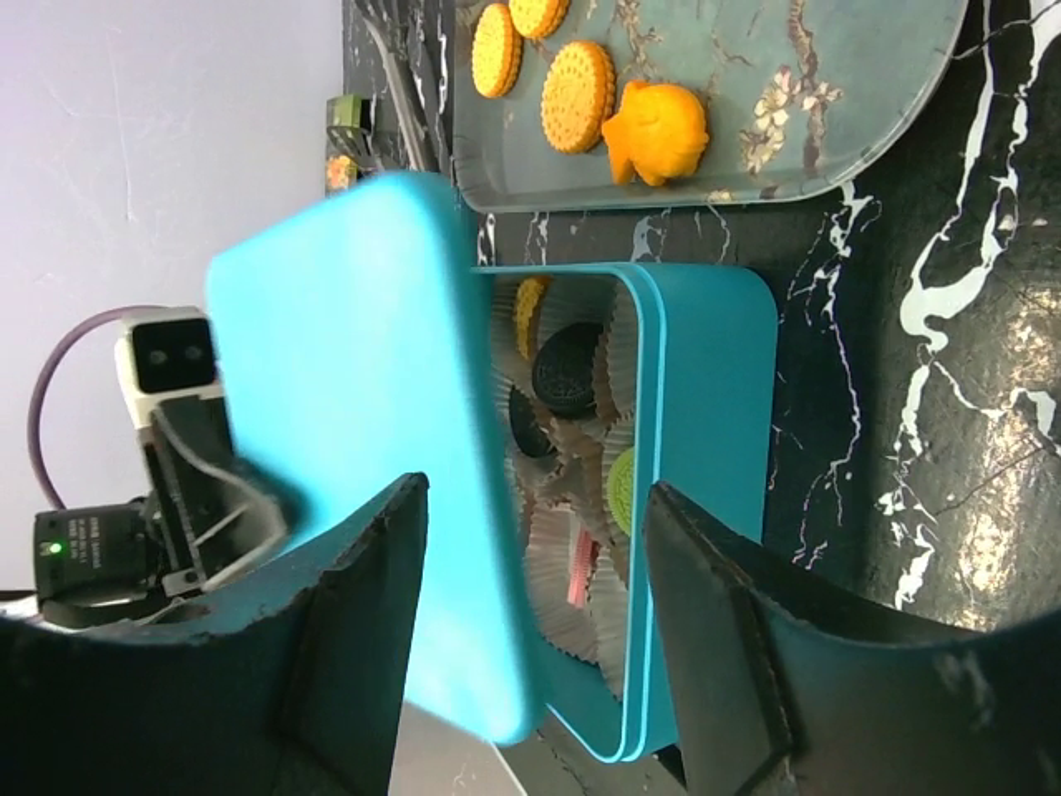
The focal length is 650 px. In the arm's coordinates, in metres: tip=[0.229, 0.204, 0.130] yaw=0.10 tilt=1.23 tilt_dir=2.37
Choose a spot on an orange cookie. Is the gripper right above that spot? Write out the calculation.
Orange cookie: at (581, 82)
Going straight down, the gripper lands at: (855, 451)
Offset right in the picture ≈ -0.119 m
Offset up in the picture ≈ 0.154 m
Picture right, in the arm's axes = (cos(yaw), sin(yaw)) = (cos(0.10), sin(0.10)) = (0.995, 0.100)
Picture up, in the arm's axes = (-sin(yaw), cos(yaw)) = (-0.100, 0.995)
Move = offset right × picture right + offset up × picture up = -0.119 × (0.995, 0.100) + 0.154 × (-0.100, 0.995) = (-0.134, 0.141) m
New position = tip + move = (0.229, 0.204) + (-0.134, 0.141) = (0.095, 0.345) m
Distance to move = √((-0.134)² + 0.141²) = 0.195 m
Lined up (within 0.02 m)? 0.195 ≥ 0.02, so no
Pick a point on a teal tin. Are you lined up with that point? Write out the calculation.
Teal tin: at (352, 310)
Going straight down, the gripper lands at: (855, 451)
Offset right in the picture ≈ -0.083 m
Offset up in the picture ≈ 0.046 m
Picture right, in the arm's axes = (cos(yaw), sin(yaw)) = (cos(0.10), sin(0.10)) = (0.995, 0.100)
Picture up, in the arm's axes = (-sin(yaw), cos(yaw)) = (-0.100, 0.995)
Move = offset right × picture right + offset up × picture up = -0.083 × (0.995, 0.100) + 0.046 × (-0.100, 0.995) = (-0.087, 0.037) m
New position = tip + move = (0.229, 0.204) + (-0.087, 0.037) = (0.142, 0.241) m
Distance to move = √((-0.087)² + 0.037²) = 0.095 m
Lined up (within 0.02 m)? 0.095 ≥ 0.02, so no
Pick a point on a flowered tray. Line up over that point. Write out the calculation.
Flowered tray: at (813, 87)
Going straight down, the gripper lands at: (855, 451)
Offset right in the picture ≈ -0.011 m
Offset up in the picture ≈ 0.115 m
Picture right, in the arm's axes = (cos(yaw), sin(yaw)) = (cos(0.10), sin(0.10)) = (0.995, 0.100)
Picture up, in the arm's axes = (-sin(yaw), cos(yaw)) = (-0.100, 0.995)
Move = offset right × picture right + offset up × picture up = -0.011 × (0.995, 0.100) + 0.115 × (-0.100, 0.995) = (-0.022, 0.113) m
New position = tip + move = (0.229, 0.204) + (-0.022, 0.113) = (0.207, 0.317) m
Distance to move = √((-0.022)² + 0.113²) = 0.115 m
Already lined up (within 0.02 m)? 0.115 ≥ 0.02, so no
